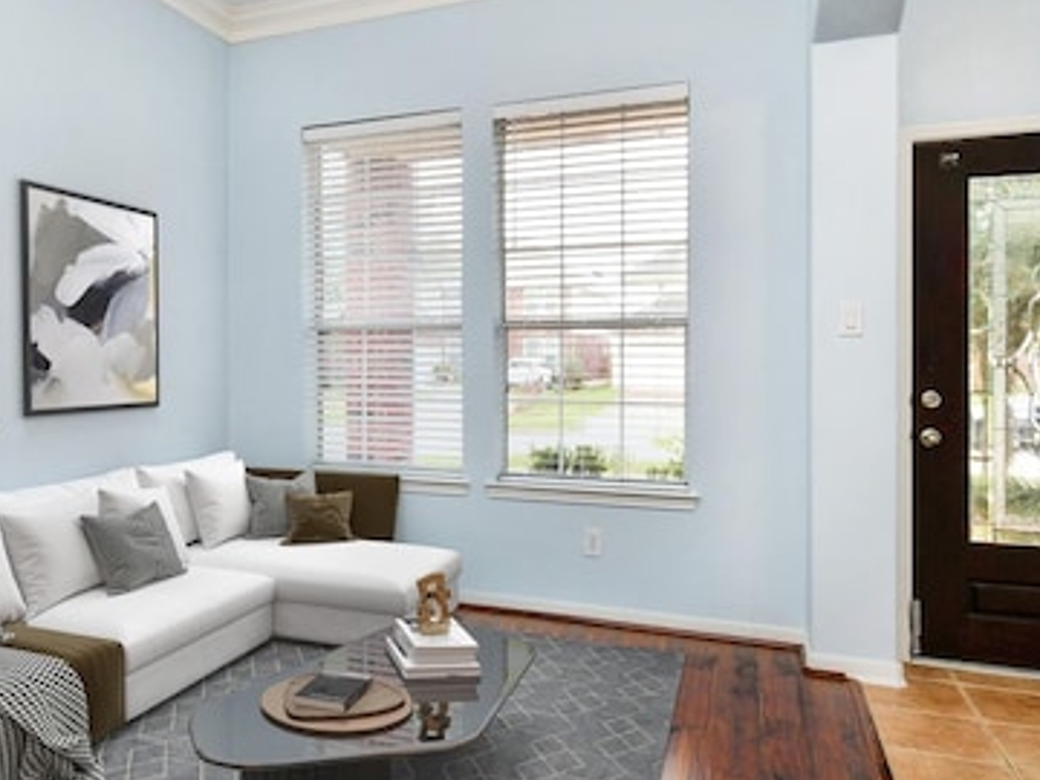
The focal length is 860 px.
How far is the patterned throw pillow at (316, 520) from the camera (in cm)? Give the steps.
Edges: (287, 517), (351, 517)
Physical size ≈ 32.2 cm
Apparent size = 351 - 287 = 64 px
Distance = focal length × physical size / apparent size = 860 × 32.2 / 64 = 432.7 cm
